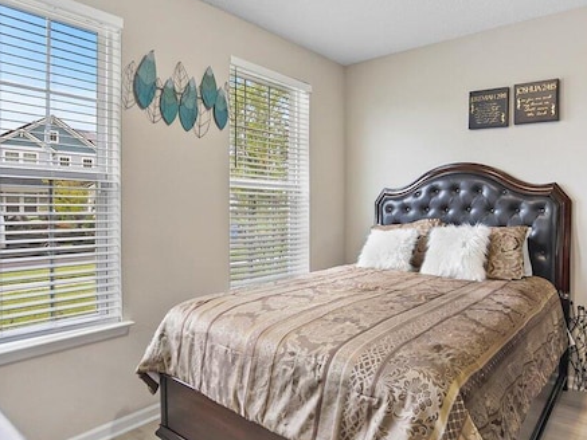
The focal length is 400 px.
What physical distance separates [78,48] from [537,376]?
2.92m

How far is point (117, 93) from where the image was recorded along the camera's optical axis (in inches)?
95.1

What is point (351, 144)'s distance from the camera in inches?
158

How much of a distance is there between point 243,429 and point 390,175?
2626 millimetres

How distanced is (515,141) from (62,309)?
10.5 feet

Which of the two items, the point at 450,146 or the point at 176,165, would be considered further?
the point at 450,146

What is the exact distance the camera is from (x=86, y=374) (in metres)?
2.33

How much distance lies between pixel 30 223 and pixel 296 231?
2.01m

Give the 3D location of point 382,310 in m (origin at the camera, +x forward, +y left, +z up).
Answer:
(1.82, -0.41, -0.41)

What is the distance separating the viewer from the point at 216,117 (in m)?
2.90

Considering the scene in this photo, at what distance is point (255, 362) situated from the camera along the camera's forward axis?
1.60 m

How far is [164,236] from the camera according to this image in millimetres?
2649

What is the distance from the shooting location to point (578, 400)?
2.53m

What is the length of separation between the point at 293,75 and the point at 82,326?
246cm

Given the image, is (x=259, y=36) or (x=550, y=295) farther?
(x=259, y=36)

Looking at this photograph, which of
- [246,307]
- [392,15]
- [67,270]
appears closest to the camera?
[246,307]

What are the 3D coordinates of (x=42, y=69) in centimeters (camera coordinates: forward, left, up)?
(216, 129, 79)

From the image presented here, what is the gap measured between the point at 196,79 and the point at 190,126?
1.10 ft

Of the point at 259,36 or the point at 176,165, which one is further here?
the point at 259,36

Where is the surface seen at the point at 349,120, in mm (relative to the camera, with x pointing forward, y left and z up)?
(4030, -593, 1040)

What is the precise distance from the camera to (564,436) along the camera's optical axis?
6.97 feet

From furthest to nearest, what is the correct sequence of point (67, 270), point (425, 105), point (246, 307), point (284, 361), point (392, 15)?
point (425, 105), point (392, 15), point (67, 270), point (246, 307), point (284, 361)

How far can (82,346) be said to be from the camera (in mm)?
2310
